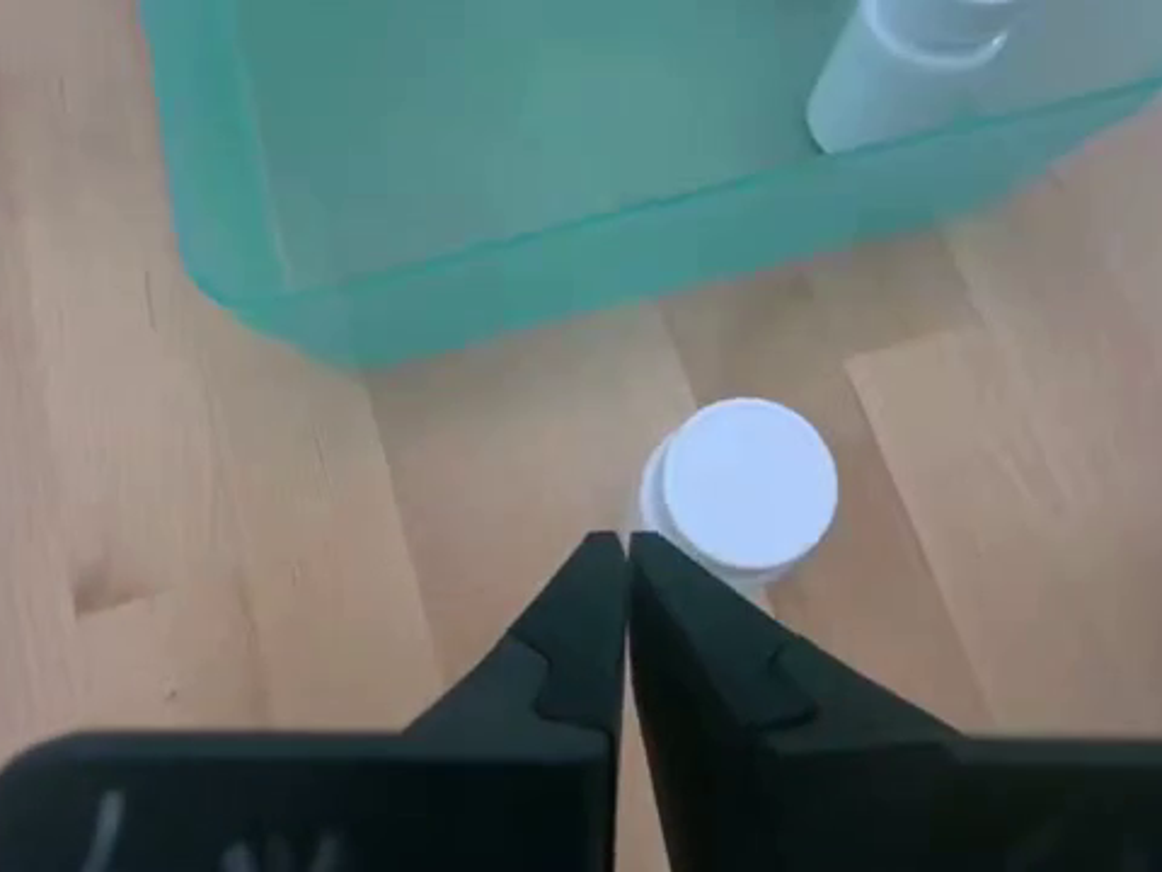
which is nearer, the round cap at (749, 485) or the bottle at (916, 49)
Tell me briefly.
The round cap.
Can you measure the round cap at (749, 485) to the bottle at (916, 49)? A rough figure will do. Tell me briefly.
~134 millimeters
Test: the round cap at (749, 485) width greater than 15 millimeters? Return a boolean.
true
